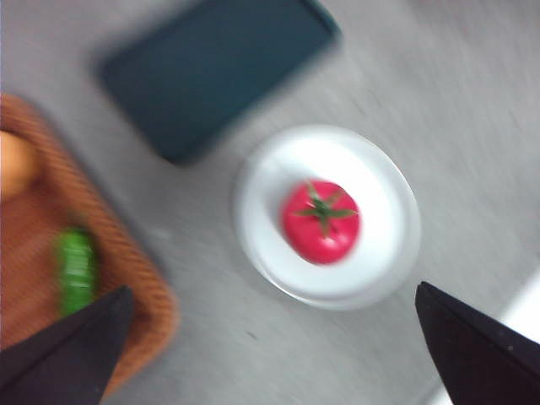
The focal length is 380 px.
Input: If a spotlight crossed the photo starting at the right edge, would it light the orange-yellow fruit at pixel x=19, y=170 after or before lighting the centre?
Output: after
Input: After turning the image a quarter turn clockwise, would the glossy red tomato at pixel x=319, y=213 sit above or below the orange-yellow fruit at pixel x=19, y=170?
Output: below
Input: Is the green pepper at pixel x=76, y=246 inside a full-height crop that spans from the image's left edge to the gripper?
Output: yes
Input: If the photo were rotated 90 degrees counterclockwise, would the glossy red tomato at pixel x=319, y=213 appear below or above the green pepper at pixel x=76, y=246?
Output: above
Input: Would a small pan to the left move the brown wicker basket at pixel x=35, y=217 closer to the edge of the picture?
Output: no
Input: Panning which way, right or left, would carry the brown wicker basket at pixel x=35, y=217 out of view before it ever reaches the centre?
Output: right
